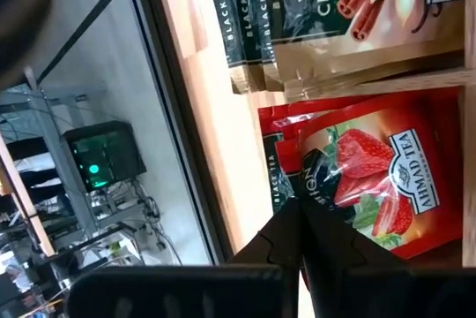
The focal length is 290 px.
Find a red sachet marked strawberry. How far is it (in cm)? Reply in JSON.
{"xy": [365, 155], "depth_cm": 10.8}
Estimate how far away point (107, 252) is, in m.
3.057
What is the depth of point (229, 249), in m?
0.296
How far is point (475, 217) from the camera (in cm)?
9.3
